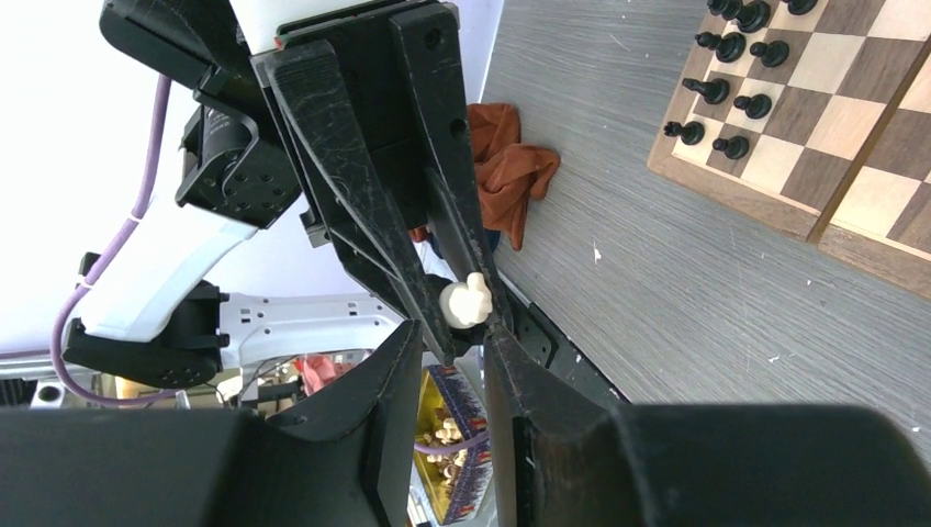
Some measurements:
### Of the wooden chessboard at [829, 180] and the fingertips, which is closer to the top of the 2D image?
the wooden chessboard at [829, 180]

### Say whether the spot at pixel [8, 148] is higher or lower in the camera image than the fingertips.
higher

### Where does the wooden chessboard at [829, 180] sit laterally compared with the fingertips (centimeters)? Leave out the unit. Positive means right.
21.8

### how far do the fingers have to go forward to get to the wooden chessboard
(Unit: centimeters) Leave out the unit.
13.1

